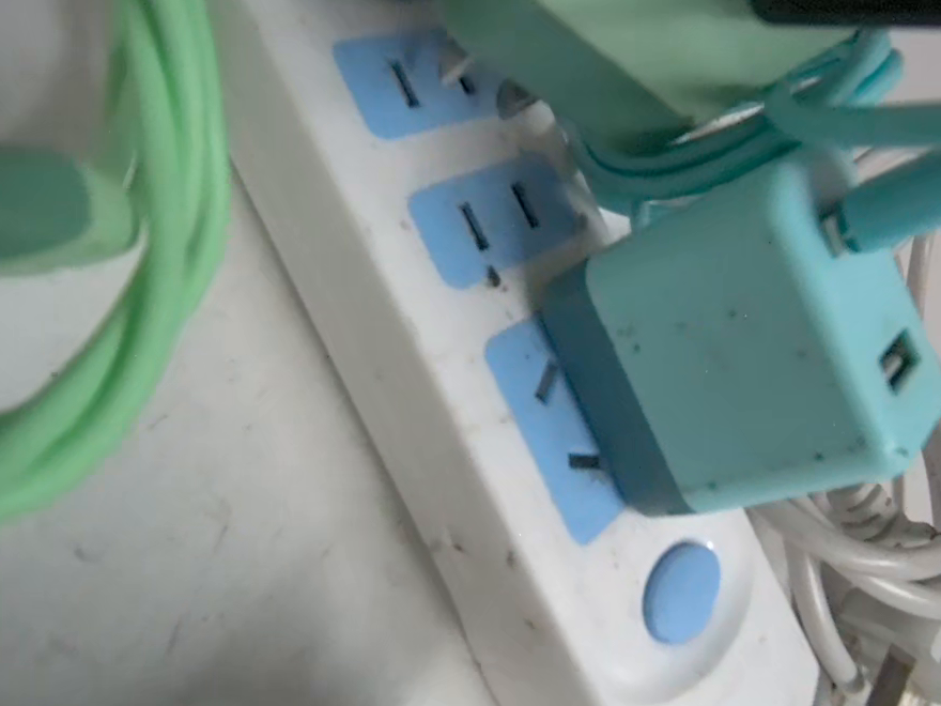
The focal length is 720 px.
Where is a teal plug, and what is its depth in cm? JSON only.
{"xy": [742, 351], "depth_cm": 9.5}
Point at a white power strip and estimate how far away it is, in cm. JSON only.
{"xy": [415, 280], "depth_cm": 10.5}
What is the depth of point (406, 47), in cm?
11.4
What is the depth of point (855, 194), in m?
0.09
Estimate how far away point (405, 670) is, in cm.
12.0
